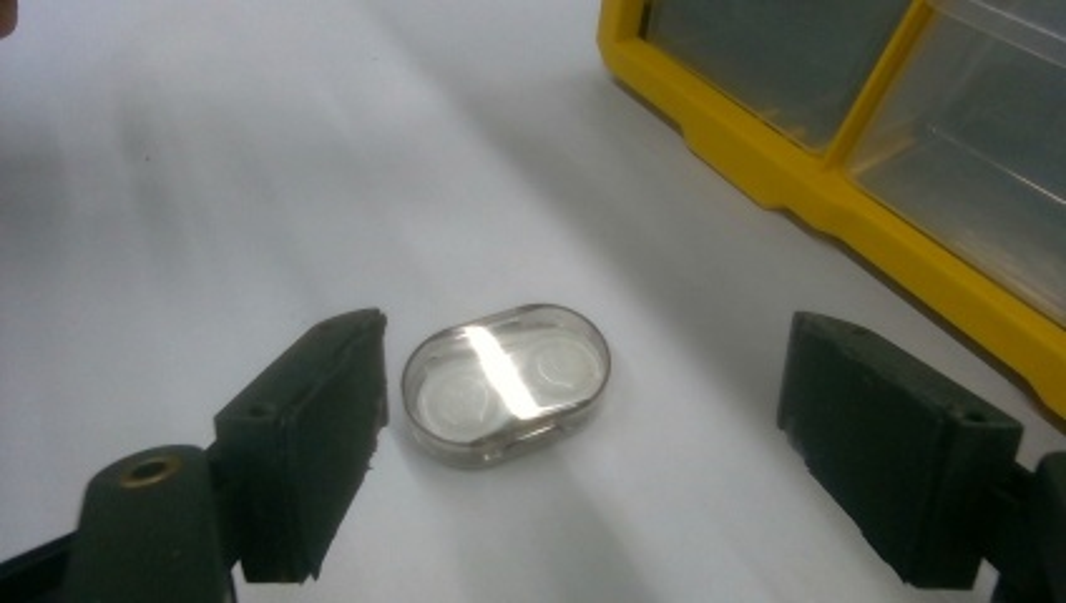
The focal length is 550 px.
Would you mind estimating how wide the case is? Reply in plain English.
Just about 42mm.
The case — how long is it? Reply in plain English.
Best guess, 61mm.
